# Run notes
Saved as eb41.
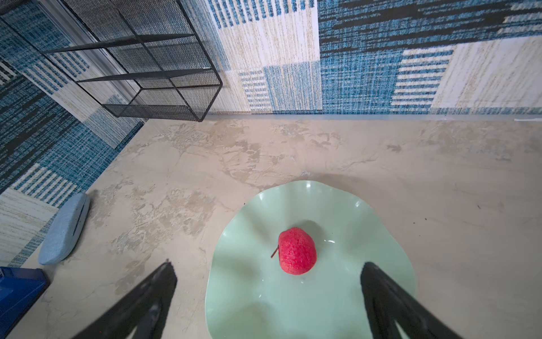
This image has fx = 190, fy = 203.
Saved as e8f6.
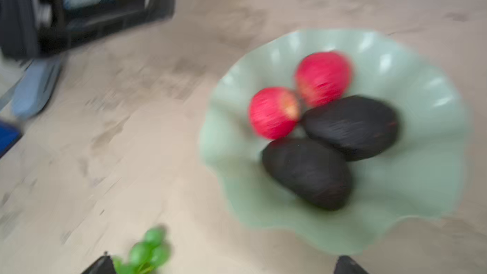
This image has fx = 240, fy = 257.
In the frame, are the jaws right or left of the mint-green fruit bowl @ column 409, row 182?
left

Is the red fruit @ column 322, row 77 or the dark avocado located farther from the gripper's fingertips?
the red fruit

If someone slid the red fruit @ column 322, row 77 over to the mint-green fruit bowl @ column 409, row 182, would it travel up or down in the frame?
down

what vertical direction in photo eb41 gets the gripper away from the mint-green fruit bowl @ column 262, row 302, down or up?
up

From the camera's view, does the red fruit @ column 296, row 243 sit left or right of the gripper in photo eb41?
right

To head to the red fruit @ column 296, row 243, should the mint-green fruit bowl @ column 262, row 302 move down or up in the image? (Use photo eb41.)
up

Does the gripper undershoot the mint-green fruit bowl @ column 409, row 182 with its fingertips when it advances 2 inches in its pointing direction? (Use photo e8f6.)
yes

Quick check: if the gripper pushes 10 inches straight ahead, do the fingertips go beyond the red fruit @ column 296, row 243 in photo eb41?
yes

